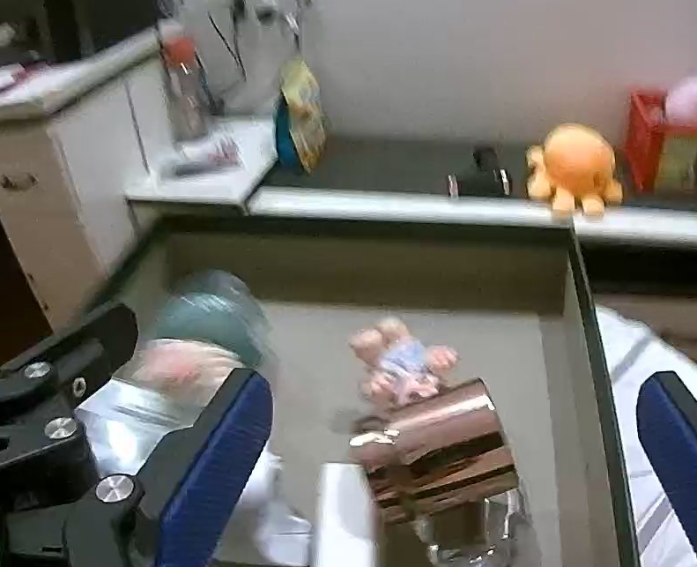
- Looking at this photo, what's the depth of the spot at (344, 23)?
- around 1158 millimeters
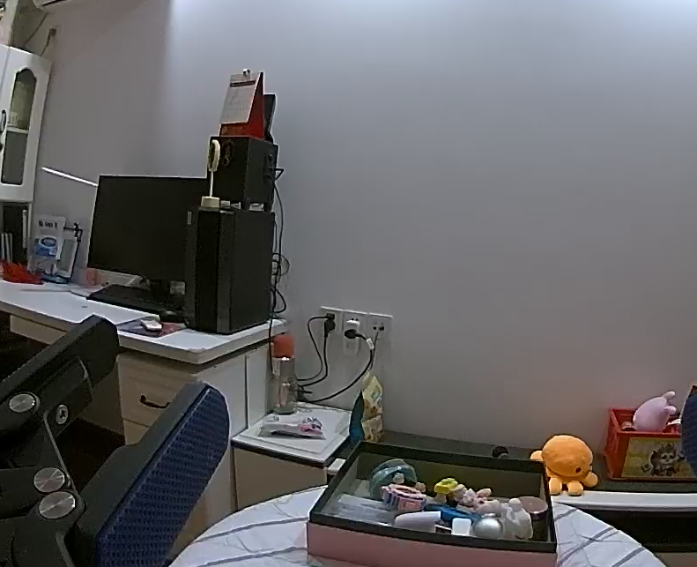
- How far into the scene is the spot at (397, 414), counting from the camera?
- around 1779 millimeters
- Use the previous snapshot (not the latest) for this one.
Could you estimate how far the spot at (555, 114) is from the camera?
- around 1158 millimeters
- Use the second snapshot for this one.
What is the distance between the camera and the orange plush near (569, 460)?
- around 1317 millimeters
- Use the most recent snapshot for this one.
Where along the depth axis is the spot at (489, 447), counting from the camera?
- around 1631 millimeters
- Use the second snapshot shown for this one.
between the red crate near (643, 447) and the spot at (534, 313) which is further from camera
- the spot at (534, 313)
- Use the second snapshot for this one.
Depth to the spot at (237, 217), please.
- around 1585 millimeters
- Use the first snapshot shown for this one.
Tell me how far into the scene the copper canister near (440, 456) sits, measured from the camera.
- around 185 millimeters
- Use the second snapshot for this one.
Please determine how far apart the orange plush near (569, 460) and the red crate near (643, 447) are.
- around 242 millimeters
